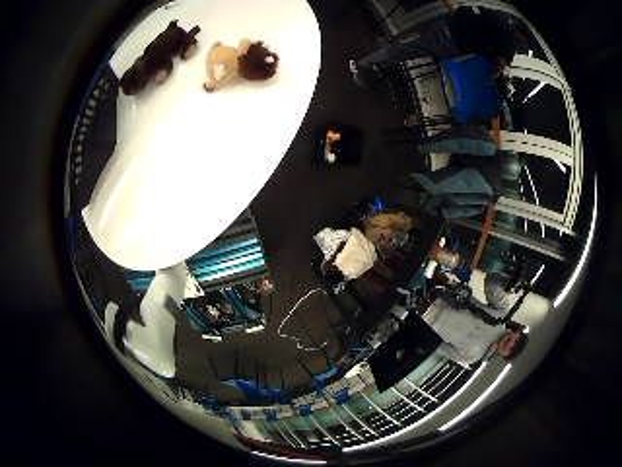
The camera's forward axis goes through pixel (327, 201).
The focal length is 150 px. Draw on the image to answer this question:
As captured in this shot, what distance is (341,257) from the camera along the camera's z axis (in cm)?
102.3

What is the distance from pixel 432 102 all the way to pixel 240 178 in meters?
2.593

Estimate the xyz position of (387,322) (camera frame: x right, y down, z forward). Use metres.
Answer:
(0.385, 0.824, 0.739)

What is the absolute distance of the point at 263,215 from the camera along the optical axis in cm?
99.7

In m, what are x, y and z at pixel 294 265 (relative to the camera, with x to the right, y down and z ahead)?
(-0.307, 0.592, 1.190)

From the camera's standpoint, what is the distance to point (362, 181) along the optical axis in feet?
4.516

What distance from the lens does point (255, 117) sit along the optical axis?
0.265 meters

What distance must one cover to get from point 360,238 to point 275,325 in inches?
55.92

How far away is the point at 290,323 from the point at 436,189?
198.1 cm

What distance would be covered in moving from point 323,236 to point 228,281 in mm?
797

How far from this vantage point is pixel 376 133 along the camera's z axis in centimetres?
137.4

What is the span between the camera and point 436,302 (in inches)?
26.80

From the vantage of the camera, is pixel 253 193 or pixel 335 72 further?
pixel 335 72

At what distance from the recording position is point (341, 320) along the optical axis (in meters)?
1.694

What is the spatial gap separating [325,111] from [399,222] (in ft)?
3.369

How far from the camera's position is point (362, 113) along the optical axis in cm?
126.4

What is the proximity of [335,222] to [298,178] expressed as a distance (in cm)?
52.0

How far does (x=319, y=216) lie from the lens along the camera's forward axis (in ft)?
4.005

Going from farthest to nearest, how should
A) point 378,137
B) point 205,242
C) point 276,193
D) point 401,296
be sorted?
point 378,137 → point 276,193 → point 401,296 → point 205,242

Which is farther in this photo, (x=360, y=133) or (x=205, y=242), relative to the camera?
(x=360, y=133)

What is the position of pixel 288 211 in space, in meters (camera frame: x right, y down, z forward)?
(-0.310, 0.101, 1.084)

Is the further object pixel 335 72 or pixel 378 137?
pixel 378 137

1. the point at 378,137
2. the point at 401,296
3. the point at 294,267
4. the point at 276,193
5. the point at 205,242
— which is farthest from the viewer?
the point at 378,137
